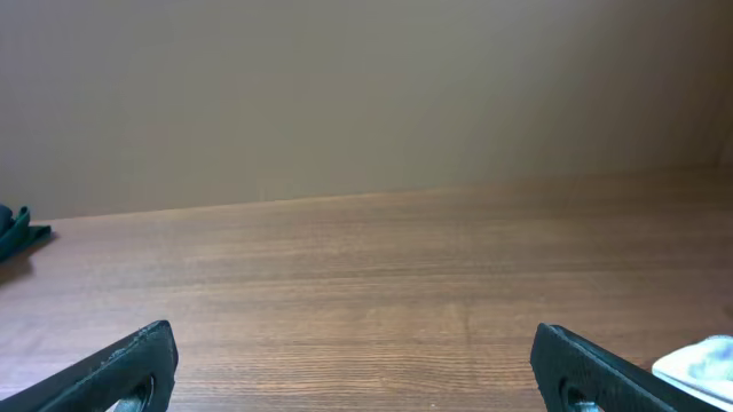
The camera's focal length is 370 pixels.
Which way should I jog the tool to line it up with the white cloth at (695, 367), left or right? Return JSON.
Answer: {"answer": "right"}
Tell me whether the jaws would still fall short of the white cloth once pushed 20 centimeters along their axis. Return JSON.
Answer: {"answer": false}
